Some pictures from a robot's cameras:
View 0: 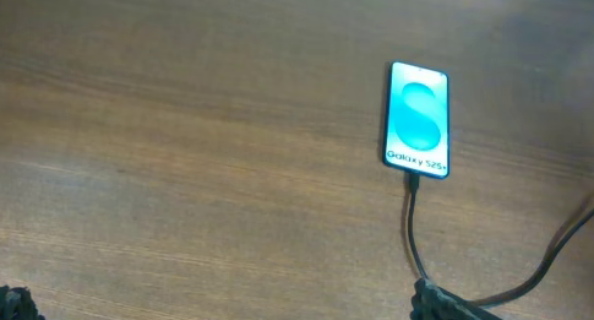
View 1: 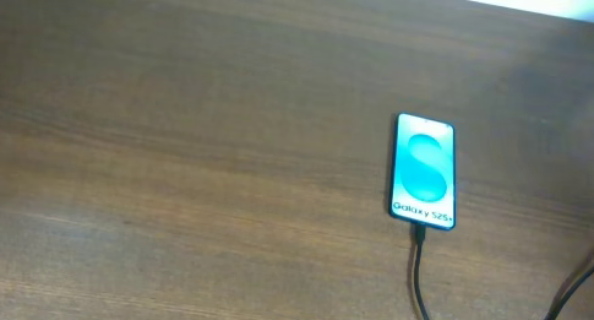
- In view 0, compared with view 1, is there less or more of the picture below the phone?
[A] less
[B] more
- B
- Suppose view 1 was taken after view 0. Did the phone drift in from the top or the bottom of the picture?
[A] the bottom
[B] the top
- B
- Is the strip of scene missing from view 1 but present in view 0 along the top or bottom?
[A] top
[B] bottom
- B
